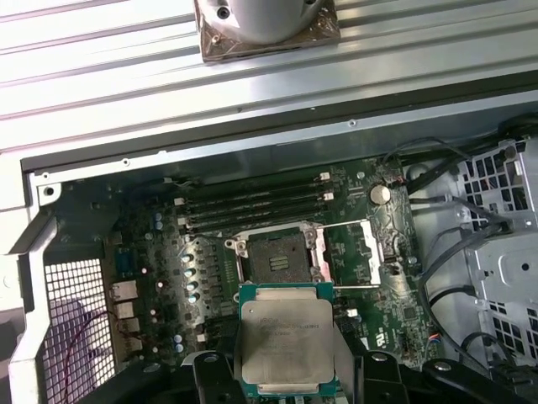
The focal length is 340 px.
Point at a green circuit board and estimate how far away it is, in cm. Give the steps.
Position in the image: (176, 233)
Edges: (139, 290), (419, 260)
Span in pixels = √((419 - 139)² + (290 - 260)²) = 282 px
Physical span ≈ 28.2 cm
Depth = focal length · physical span / span in pixels = 340 · 28.2 / 282 = 34.0 cm
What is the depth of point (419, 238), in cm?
35.2
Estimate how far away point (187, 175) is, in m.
0.319
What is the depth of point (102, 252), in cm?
31.3
